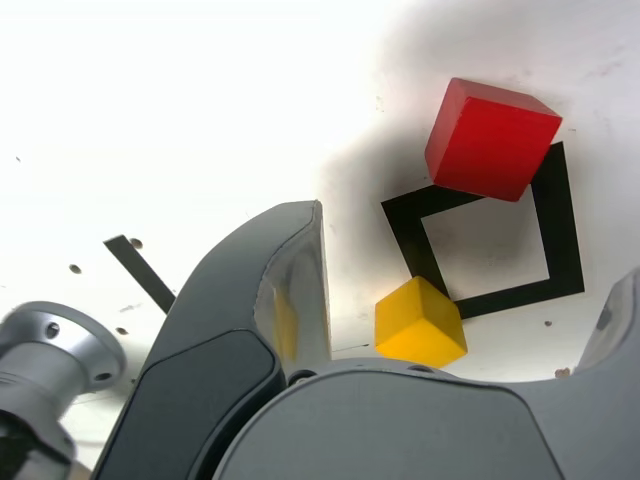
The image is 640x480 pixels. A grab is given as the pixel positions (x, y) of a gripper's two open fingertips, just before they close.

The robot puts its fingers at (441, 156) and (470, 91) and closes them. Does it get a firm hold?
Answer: No

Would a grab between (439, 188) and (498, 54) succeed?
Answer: Yes

